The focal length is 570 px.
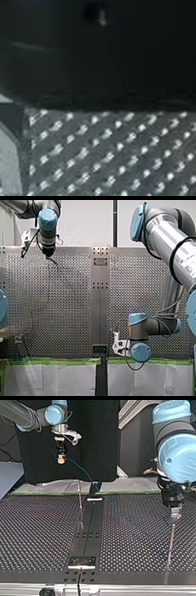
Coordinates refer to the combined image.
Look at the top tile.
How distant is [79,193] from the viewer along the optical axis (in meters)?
0.390

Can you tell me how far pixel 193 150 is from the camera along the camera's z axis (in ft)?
1.476

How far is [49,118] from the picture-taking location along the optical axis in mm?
418

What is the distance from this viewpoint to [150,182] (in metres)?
0.417

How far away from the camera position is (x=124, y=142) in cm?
43.0

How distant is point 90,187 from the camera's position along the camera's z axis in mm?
396

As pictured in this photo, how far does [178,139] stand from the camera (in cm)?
45.1

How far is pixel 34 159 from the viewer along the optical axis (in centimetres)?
39.3

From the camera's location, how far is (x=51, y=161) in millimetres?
397
